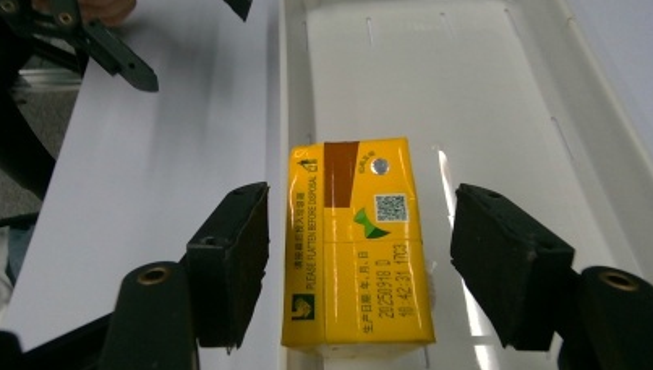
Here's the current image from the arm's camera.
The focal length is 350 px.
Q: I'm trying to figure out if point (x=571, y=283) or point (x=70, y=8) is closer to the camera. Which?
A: point (x=571, y=283)
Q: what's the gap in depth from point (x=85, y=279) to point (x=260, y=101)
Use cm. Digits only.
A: 6.0
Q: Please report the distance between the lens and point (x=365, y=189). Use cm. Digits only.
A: 11.0
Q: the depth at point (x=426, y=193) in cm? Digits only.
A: 22.8
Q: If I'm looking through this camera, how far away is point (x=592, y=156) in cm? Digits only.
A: 22.8
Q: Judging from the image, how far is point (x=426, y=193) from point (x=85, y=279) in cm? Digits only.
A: 21.7
